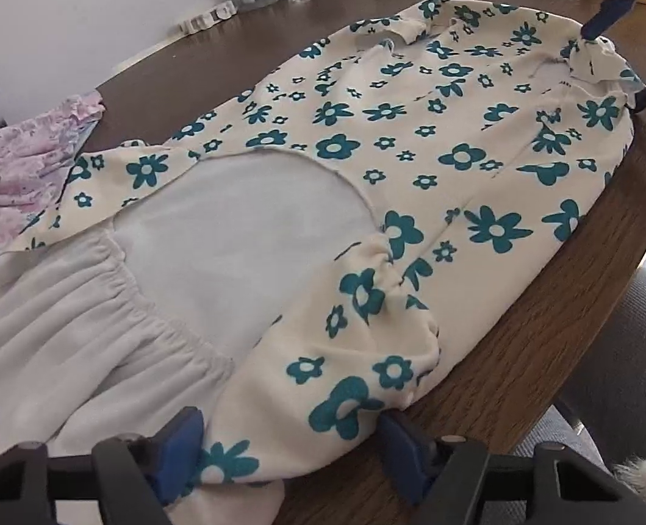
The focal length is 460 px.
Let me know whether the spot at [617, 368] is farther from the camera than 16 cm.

Yes

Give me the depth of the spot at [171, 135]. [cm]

41.0 cm or so.

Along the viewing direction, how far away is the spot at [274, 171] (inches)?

Approximately 12.0 in.

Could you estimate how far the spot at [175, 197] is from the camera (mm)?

I'd say 312 mm.

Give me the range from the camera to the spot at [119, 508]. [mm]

Approximately 63 mm.

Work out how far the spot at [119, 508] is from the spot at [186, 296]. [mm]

Looks like 181 mm.

